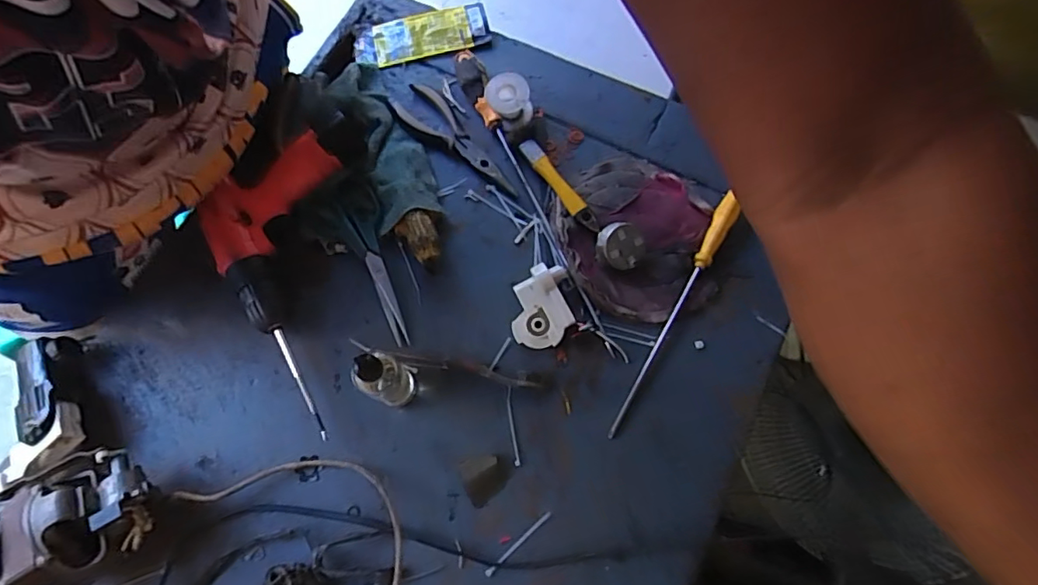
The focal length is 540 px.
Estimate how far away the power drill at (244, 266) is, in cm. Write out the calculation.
Opposite edges: (336, 157), (322, 438)
Real size across the view ≈ 29.1 cm
Size in the image = √((336 − 322)² + (438 − 157)²) = 281 px
Depth = focal length × real size ÷ size in the image = 540 × 29.1 ÷ 281 = 55.9 cm
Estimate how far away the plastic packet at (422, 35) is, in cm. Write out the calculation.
Opposite edges: (354, 51), (487, 21)
Real size across the view ≈ 17.3 cm
Size in the image = √((487 − 354)² + (51 − 21)²) = 136 px
Depth = focal length × real size ÷ size in the image = 540 × 17.3 ÷ 136 = 68.7 cm
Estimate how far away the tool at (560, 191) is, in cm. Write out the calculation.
Opposite edges: (523, 141), (597, 232)
Real size across the view ≈ 13.1 cm
Size in the image = √((597 − 523)² + (232 − 141)²) = 117 px
Depth = focal length × real size ÷ size in the image = 540 × 13.1 ÷ 117 = 60.5 cm
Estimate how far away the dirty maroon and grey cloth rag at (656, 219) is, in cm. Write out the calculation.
Opposite edges: (659, 167), (601, 310)
Real size across the view ≈ 16.6 cm
Size in the image = √((659 − 601)² + (310 − 167)²) = 154 px
Depth = focal length × real size ÷ size in the image = 540 × 16.6 ÷ 154 = 58.2 cm
